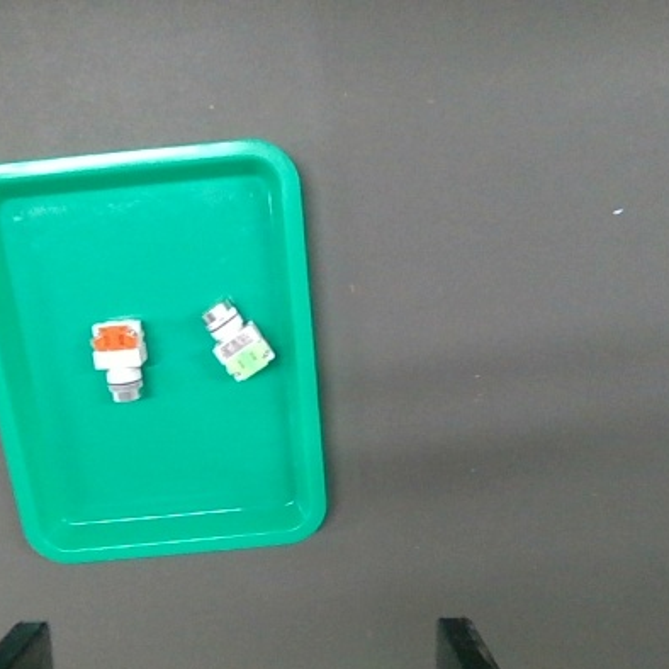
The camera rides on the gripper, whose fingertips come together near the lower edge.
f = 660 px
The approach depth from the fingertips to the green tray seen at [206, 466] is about 417mm.
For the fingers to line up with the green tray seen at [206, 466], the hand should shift 63mm left.
